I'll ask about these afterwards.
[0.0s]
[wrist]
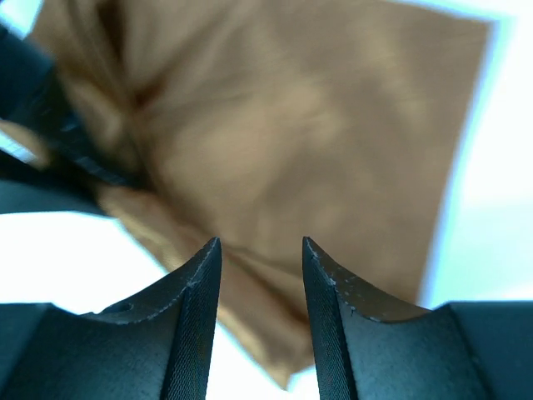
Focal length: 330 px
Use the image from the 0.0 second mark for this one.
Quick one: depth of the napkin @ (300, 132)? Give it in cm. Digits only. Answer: 18.6
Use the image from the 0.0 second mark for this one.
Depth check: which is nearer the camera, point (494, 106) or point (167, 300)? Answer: point (167, 300)
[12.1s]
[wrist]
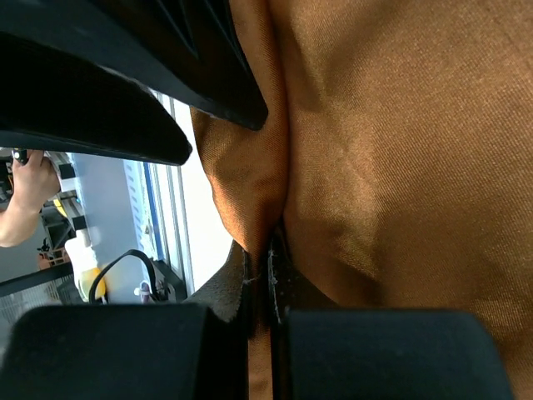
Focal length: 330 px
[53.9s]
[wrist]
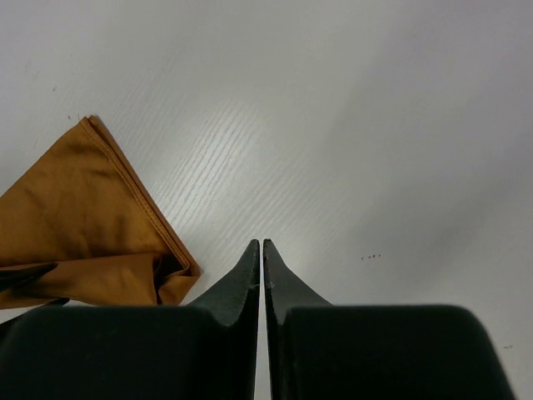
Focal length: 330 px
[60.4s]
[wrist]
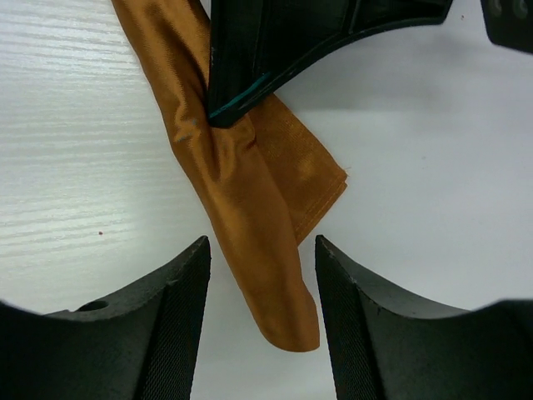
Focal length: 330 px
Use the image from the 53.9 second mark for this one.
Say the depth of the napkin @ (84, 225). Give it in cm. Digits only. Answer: 29.5
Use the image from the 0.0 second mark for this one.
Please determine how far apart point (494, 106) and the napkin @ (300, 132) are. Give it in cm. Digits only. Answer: 10.2
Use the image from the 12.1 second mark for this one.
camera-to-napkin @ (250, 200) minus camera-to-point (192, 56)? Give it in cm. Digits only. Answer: 4.6
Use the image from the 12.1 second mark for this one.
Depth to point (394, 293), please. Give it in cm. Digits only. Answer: 10.8
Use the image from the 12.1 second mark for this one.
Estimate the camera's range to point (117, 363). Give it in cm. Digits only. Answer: 3.1
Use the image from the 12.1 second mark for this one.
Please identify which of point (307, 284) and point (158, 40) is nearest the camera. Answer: point (158, 40)
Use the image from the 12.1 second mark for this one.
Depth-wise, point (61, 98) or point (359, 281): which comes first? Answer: point (61, 98)
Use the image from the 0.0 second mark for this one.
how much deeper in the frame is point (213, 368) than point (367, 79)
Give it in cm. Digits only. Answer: 3.9
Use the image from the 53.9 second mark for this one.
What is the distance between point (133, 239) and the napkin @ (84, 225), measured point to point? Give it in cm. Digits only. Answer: 5.4
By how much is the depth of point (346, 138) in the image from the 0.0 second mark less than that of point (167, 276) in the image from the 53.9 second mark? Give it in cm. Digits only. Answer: 7.8
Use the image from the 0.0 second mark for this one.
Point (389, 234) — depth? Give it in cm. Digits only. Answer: 18.7
